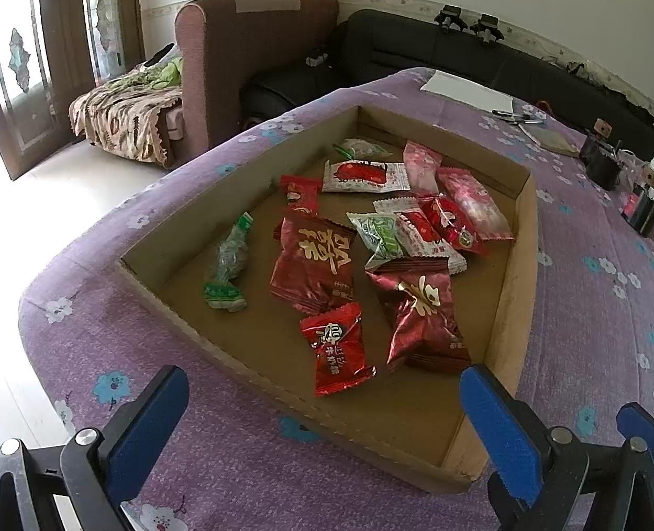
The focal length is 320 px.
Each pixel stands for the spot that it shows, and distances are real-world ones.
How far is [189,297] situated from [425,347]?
138 millimetres

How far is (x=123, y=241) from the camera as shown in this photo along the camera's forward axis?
0.658ft

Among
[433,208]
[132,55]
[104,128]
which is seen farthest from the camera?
[132,55]

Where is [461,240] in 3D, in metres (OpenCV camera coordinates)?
(0.096, -0.018, 0.217)

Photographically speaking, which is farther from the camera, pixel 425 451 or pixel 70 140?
pixel 70 140

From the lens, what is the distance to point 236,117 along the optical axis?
132.3cm

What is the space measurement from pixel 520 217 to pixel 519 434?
0.240 m

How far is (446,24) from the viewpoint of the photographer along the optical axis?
1.176m

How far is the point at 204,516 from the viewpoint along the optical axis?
101 millimetres

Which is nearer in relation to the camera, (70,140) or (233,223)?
(233,223)

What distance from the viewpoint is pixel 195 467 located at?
11.6 centimetres

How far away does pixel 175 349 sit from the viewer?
0.510 ft

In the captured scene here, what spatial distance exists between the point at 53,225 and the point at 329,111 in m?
1.729

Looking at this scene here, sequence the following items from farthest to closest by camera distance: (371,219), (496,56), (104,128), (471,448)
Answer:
(104,128) → (496,56) → (371,219) → (471,448)

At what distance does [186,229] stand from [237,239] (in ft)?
0.114

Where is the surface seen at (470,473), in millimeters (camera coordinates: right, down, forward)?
(58, 83, 100)

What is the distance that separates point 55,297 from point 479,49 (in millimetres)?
1694

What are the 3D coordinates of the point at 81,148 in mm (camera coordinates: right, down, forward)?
(-1886, -920, 1840)

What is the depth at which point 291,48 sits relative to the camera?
1.305 metres

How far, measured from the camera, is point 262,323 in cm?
17.6

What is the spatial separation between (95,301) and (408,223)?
21.8 centimetres

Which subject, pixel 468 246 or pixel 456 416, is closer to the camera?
pixel 456 416

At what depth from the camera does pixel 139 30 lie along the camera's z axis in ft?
6.833
